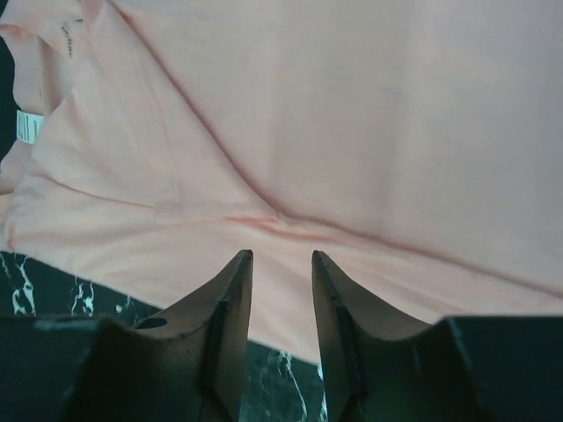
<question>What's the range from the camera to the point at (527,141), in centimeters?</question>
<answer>21.7 centimeters</answer>
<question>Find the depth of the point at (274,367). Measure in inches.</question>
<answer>10.9 inches</answer>
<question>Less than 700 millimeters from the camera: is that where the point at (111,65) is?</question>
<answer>yes</answer>
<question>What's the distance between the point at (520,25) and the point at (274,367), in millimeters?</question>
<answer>292 millimeters</answer>
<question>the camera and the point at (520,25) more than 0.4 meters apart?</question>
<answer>no</answer>
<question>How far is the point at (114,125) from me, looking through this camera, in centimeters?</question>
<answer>27.4 centimeters</answer>
